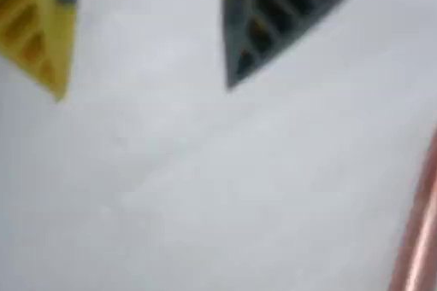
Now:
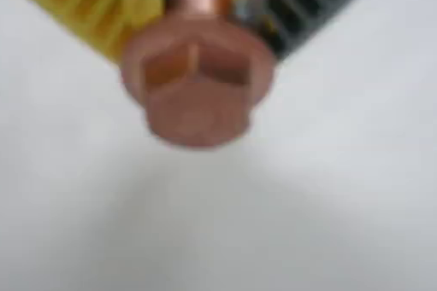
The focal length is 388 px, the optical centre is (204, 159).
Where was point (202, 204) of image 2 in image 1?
[86, 111]
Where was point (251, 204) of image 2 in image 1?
[124, 112]
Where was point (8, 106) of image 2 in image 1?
out of view
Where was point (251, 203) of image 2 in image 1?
[124, 111]
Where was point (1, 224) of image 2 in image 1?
out of view
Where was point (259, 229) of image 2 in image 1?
[132, 134]
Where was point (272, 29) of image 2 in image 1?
on the gripper
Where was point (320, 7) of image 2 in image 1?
on the gripper
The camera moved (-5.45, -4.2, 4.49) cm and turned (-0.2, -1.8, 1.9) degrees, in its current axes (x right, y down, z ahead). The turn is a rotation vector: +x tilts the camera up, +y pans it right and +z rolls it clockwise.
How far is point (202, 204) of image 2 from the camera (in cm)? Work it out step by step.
Same point in image 1: (86, 111)
Lens distortion: small
Corrected for the turn = (86, 111) rotated by (0.2, 1.8, -1.9) degrees = (98, 114)
Disparity in x = 98 - 202 = -104 px
Pixels from centre = 98 - 204 = -106 px
Depth = (focal length * move right - pixels from centre * move ahead) / disparity = (388 * (-5.45) - (-106) * 4.49) / (-104) = (-2114.6 - (-475.94)) / (-104) = -1638.66 / (-104) = 15.8 cm
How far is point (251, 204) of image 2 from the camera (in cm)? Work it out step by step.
Same point in image 1: (124, 112)
Lens distortion: small
Corrected for the turn = (124, 112) rotated by (0.2, 1.8, -1.9) degrees = (135, 113)
Disparity in x = 135 - 251 = -116 px
Pixels from centre = 135 - 204 = -69 px
Depth = (focal length * move right - pixels from centre * move ahead) / disparity = (388 * (-5.45) - (-69) * 4.49) / (-116) = (-2114.6 - (-309.81)) / (-116) = -1804.79 / (-116) = 15.6 cm
